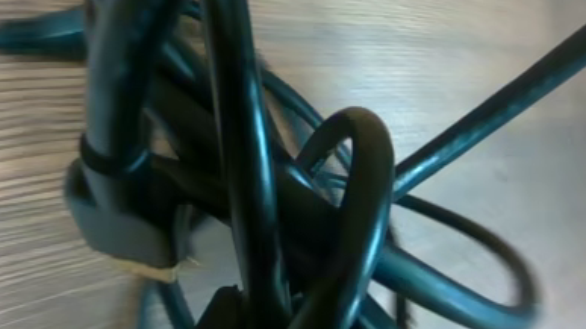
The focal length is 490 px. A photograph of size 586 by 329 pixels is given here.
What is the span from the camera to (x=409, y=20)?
263 millimetres

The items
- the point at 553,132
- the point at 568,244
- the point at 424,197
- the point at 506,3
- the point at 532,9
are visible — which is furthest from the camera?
the point at 568,244

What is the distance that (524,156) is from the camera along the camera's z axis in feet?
1.193

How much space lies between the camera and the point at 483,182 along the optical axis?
1.075 feet

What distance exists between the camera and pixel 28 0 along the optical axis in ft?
0.466

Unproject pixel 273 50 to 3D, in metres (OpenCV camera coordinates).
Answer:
(-0.008, -0.048, 0.205)

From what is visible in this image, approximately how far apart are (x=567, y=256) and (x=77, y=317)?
1.321 ft

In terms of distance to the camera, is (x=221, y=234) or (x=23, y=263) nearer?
(x=23, y=263)

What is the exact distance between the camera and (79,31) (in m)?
0.152

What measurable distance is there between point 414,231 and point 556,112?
0.194m

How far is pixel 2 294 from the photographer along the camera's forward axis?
146 mm

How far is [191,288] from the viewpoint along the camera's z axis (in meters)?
0.190

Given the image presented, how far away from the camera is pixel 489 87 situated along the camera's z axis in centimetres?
32.3

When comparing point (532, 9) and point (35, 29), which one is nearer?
point (35, 29)

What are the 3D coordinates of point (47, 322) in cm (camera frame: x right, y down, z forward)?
(-7.9, 5.1, 15.5)

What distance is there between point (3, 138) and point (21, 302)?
5.1cm

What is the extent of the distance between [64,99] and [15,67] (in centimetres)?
1.7

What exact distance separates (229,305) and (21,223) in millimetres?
96

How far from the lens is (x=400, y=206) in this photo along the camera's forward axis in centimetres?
27.1

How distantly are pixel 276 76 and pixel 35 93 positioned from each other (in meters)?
0.095

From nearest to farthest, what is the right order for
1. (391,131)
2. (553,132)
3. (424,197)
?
(391,131)
(424,197)
(553,132)

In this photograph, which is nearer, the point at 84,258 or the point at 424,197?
the point at 84,258

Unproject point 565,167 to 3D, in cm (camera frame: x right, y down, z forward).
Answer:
(22.2, 0.2, 41.1)
